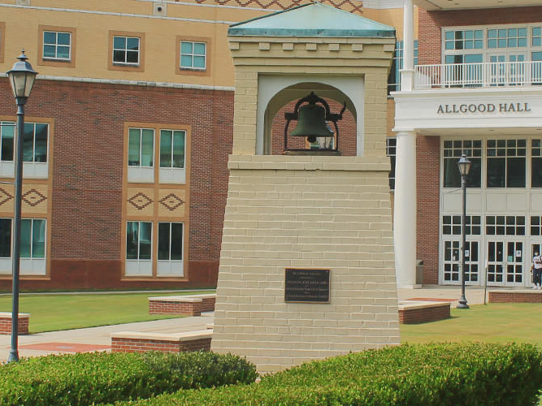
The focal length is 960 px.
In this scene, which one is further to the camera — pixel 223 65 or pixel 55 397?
pixel 223 65

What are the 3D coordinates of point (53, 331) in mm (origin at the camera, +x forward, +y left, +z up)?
(19281, 4342, -2572)

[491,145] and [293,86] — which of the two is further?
[491,145]

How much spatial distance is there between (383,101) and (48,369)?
4.96 metres

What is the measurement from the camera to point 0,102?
33522 millimetres

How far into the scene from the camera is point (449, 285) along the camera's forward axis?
116 ft

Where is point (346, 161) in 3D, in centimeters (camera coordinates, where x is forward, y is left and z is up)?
(1088, -86, 47)

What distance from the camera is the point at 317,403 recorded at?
21.4 ft

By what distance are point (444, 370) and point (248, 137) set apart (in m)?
4.36

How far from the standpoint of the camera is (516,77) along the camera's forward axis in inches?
1320

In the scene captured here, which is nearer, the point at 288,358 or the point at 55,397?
the point at 55,397

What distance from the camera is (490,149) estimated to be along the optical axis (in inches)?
1384

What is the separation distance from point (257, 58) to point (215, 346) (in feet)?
11.0

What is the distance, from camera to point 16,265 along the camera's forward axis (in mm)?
13598

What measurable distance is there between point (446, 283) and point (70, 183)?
1426 cm

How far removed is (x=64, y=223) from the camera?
3403 cm

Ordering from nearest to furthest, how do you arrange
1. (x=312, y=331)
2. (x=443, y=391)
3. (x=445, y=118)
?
(x=443, y=391) → (x=312, y=331) → (x=445, y=118)

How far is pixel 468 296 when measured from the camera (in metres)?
29.8

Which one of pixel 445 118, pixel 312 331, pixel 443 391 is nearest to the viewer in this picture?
pixel 443 391

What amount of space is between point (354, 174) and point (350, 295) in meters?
1.37

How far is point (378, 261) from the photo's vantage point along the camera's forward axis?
1066cm

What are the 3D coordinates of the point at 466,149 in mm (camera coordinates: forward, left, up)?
(35333, -7290, 1981)

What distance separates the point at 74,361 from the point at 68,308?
60.6ft
